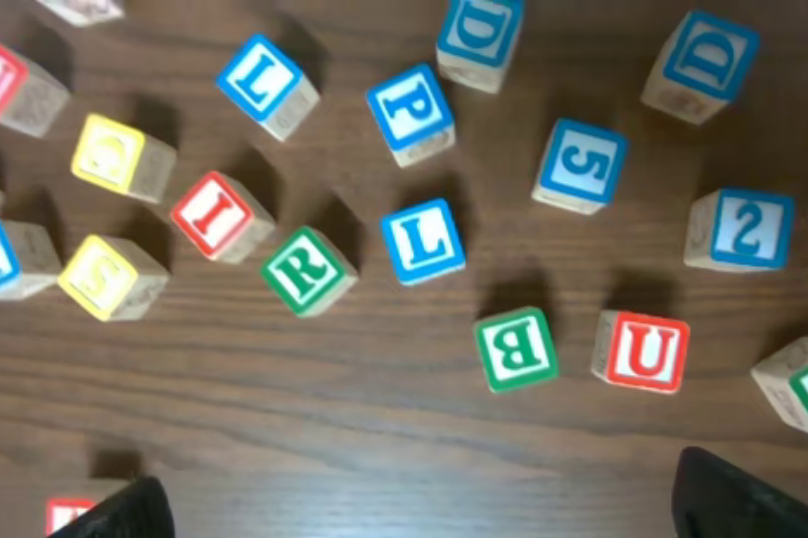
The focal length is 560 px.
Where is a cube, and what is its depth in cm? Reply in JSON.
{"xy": [407, 104], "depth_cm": 24.2}
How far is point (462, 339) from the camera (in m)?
0.271
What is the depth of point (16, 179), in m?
0.295
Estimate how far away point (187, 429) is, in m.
0.287
